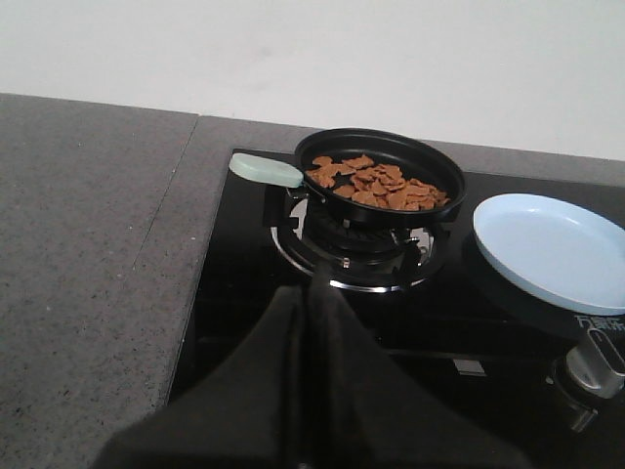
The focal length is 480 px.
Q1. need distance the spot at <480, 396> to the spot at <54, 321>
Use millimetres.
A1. 327 mm.

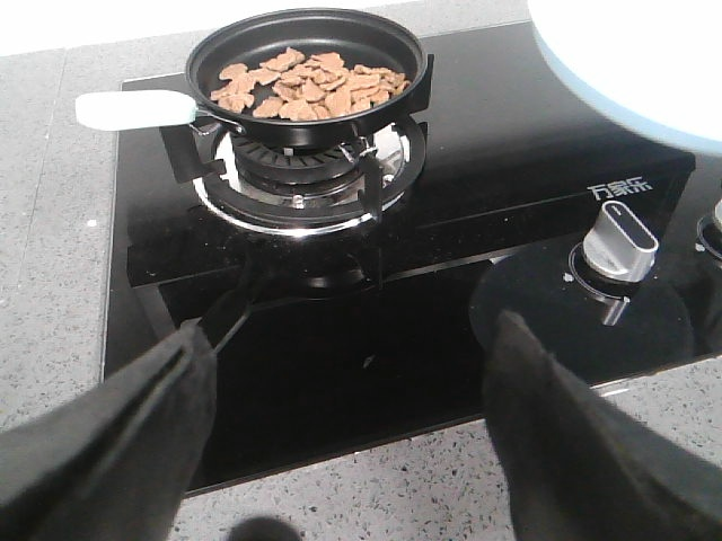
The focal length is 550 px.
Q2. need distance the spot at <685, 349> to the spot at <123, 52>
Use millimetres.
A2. 574 mm.

